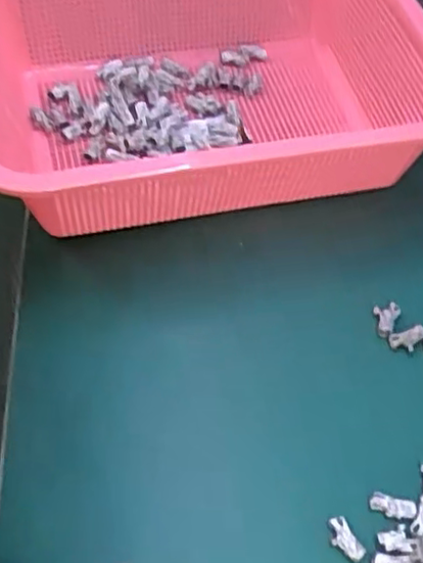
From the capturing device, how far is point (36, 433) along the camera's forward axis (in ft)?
1.229

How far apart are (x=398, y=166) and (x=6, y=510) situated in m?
0.298

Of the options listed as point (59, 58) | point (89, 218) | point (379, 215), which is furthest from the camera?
point (59, 58)

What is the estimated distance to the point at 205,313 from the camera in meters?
0.432

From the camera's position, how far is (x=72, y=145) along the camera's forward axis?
46.8 cm

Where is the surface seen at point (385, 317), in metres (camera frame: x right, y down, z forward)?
(0.104, 0.021, 0.406)

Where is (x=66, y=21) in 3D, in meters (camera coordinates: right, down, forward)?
(-0.102, -0.183, 0.496)

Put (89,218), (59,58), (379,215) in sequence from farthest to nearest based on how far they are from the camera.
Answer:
(59,58)
(379,215)
(89,218)

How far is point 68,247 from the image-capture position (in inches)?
16.88

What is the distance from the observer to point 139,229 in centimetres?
43.5

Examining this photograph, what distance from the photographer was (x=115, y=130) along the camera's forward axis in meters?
0.472

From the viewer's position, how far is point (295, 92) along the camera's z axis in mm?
517

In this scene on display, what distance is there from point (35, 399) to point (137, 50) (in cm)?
27.4

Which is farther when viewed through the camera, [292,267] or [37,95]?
[37,95]

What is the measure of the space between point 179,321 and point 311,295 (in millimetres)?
84

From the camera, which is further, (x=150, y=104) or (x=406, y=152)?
(x=150, y=104)

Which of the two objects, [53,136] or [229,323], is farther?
[53,136]

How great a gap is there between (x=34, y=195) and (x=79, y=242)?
74mm

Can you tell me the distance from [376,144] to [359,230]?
0.272 ft

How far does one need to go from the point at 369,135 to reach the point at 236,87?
156 millimetres

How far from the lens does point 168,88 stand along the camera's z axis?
49.7 centimetres

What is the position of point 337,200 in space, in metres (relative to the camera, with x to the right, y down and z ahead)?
(0.086, -0.055, 0.468)

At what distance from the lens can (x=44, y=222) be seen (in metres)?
0.405
